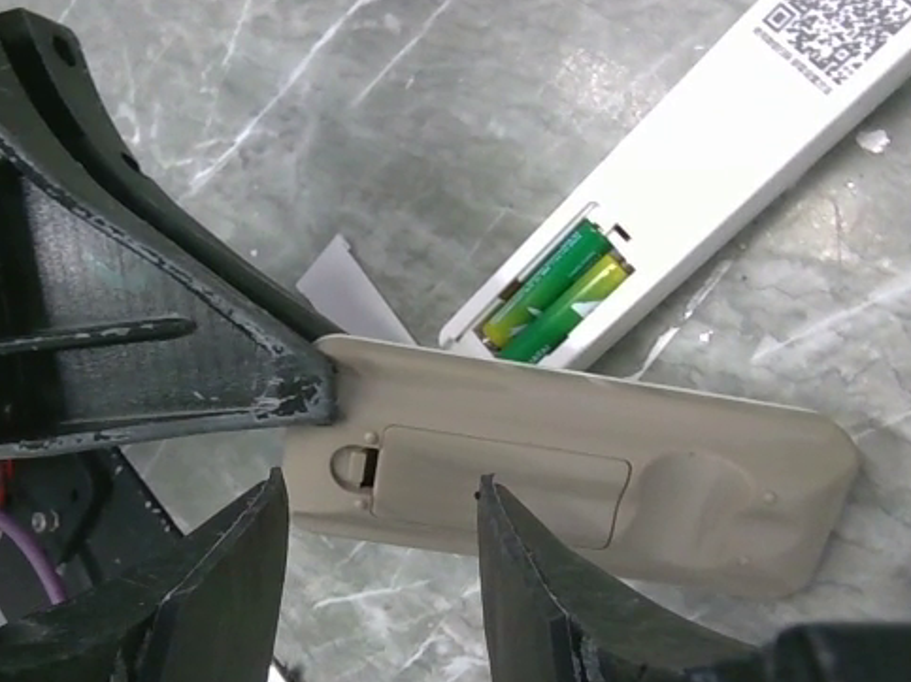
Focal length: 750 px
### If the beige remote were dragged vertically to the bottom of the photo, would the bottom-left quarter contain it?
no

### From the camera's view, if a tape measure were pulled out from the beige remote to reach the gripper, which way would it extend, left or right?
left

